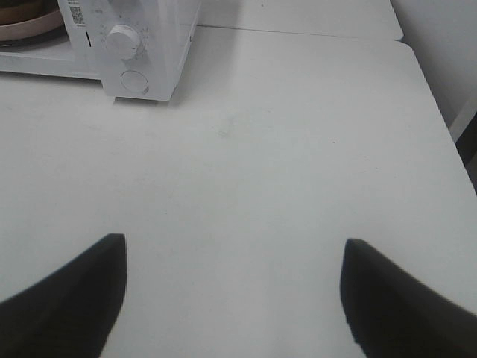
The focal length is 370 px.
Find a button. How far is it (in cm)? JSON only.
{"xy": [133, 81], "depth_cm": 50.1}
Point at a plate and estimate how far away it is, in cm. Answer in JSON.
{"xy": [22, 27], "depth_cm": 51.4}
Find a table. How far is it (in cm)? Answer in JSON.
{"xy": [298, 149], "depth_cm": 48.4}
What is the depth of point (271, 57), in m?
0.624
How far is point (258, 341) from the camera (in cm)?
32.3
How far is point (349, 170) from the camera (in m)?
0.462
